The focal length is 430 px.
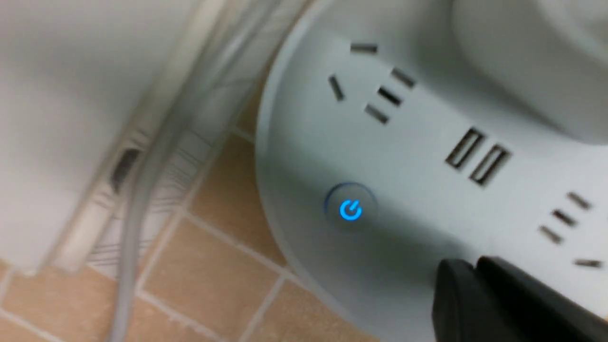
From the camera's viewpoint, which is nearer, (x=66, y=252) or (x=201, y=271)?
(x=66, y=252)

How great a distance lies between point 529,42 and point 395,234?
0.07 metres

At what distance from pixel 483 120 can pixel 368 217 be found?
1.73 inches

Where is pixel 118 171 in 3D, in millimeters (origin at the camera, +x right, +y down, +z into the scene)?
(-63, -3, 142)

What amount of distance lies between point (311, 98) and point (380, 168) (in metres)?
0.03

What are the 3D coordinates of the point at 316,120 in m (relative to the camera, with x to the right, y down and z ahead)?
(0.001, -0.018, 0.130)

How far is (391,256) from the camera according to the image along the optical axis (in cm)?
13.4

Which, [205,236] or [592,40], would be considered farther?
[205,236]

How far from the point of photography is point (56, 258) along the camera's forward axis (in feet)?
0.46

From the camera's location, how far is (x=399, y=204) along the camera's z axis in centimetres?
13.1

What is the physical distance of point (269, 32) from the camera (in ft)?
0.49

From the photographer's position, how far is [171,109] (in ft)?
0.47

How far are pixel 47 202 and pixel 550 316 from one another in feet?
0.45

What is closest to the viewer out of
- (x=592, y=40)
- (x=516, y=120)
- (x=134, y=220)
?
(x=592, y=40)

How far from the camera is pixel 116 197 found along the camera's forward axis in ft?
0.49

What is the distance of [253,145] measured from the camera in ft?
0.54

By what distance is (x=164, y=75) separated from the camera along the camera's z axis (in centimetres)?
13.1

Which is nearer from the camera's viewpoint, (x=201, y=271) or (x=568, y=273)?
(x=568, y=273)

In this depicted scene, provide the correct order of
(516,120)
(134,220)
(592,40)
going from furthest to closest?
(134,220) → (516,120) → (592,40)

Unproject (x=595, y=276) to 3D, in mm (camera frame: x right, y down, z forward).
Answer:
(86, 30, 131)

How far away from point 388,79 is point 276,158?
0.136 feet

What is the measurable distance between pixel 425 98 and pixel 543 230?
5.3 centimetres

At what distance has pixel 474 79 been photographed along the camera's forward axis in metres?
0.12
